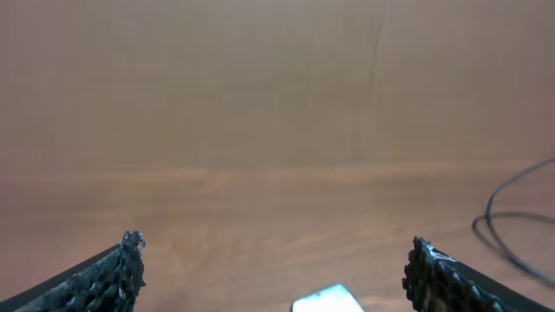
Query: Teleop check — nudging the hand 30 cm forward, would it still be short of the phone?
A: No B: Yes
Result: A
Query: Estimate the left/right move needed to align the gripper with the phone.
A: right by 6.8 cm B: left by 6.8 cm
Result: A
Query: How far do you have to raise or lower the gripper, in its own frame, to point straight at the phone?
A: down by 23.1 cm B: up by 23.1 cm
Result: A
